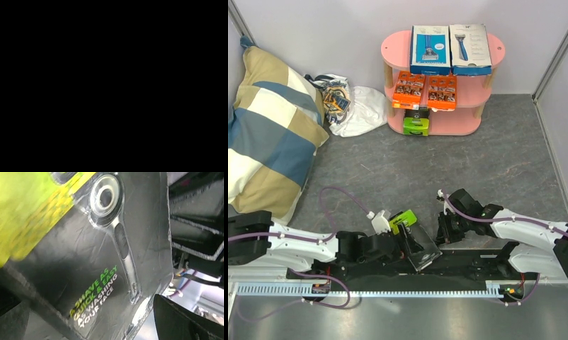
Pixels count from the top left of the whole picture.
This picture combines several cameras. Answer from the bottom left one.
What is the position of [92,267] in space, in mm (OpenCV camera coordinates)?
(-9, 6, 103)

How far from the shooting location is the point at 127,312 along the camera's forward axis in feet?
0.463

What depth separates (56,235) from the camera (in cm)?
8.5

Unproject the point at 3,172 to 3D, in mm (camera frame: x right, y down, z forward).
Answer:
(-33, -26, 67)

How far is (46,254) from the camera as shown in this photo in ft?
0.282

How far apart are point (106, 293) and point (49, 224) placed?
5.2cm

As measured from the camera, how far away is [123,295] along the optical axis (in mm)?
132

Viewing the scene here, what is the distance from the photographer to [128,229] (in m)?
0.115

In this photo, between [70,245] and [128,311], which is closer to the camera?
[70,245]

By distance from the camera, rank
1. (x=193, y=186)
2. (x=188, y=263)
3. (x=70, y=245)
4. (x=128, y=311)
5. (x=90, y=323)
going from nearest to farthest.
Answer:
(x=70, y=245)
(x=90, y=323)
(x=128, y=311)
(x=193, y=186)
(x=188, y=263)

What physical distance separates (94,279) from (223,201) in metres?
0.121

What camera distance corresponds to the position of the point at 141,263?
136mm

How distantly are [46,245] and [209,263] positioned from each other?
1.074ft

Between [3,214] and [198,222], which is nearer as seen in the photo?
[3,214]

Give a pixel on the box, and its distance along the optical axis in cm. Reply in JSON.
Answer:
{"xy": [94, 268], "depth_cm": 10.4}

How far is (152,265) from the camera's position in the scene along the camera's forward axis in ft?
0.489

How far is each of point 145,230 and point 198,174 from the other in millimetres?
85

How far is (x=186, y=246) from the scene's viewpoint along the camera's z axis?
19.5cm
